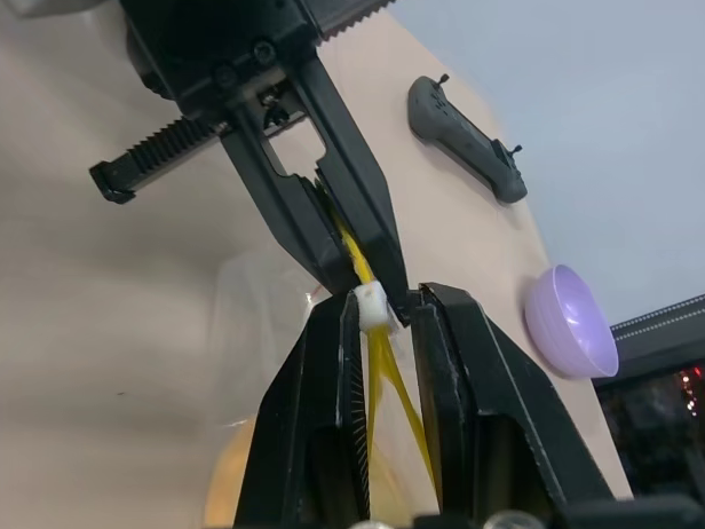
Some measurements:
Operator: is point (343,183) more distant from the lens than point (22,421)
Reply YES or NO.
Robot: NO.
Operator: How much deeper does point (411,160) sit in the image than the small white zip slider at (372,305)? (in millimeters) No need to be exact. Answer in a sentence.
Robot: Relative to the small white zip slider at (372,305), point (411,160) is further back by 384 mm.
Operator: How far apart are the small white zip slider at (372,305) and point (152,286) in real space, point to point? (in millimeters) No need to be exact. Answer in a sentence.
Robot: The real-world distance between the small white zip slider at (372,305) and point (152,286) is approximately 153 mm.
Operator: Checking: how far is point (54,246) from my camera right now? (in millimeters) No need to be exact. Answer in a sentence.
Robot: Point (54,246) is at a depth of 187 mm.
